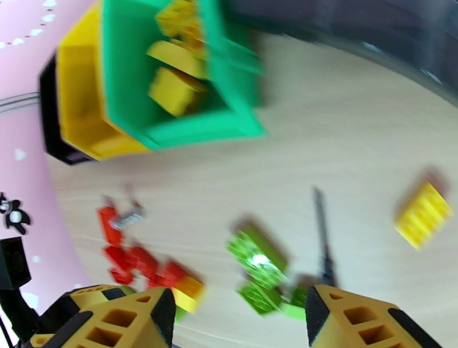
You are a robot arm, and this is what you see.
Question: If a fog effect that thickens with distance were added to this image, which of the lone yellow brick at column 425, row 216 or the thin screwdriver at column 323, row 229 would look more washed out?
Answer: the thin screwdriver

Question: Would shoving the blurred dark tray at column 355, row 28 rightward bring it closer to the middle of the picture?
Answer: no

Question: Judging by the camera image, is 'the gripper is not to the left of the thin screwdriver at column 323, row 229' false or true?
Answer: false

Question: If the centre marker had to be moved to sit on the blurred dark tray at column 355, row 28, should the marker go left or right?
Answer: right

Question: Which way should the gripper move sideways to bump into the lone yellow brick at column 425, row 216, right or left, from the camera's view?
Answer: right

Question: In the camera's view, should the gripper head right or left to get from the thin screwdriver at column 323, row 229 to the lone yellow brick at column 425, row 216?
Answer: right

